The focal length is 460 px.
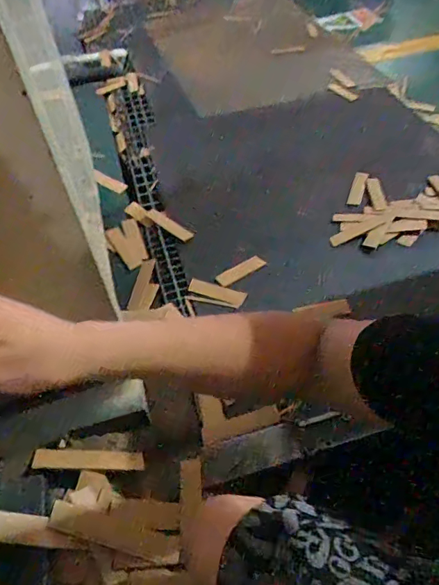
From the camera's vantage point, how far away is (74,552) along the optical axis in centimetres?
72.1

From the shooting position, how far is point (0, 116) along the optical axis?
50.4 centimetres

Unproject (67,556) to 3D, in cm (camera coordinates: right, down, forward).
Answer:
(-23.8, 41.4, 71.6)

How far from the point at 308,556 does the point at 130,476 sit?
0.399 metres

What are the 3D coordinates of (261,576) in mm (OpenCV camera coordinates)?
(47, 318, 512)

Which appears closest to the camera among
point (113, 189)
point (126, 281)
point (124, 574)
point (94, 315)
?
point (94, 315)

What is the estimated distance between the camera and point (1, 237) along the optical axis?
1.879 feet

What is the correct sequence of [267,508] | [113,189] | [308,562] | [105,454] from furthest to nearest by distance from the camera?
[113,189] > [105,454] > [267,508] > [308,562]

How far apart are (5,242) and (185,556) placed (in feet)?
1.894

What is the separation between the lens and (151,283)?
1.222 metres

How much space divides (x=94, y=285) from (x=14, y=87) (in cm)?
26.7

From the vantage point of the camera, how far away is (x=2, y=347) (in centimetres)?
27.6

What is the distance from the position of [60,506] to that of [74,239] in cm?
44.1

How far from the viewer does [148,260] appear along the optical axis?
1.272 metres

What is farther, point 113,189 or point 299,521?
point 113,189

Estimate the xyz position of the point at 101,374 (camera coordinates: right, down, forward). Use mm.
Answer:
(-81, 57, 314)

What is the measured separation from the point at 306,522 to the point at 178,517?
0.330 metres

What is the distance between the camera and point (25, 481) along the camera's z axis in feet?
2.496

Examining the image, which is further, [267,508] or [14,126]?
[267,508]

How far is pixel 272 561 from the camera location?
0.514m

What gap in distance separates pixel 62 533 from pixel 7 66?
2.193ft

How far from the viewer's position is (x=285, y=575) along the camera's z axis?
50.4cm

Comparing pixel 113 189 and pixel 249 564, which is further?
pixel 113 189
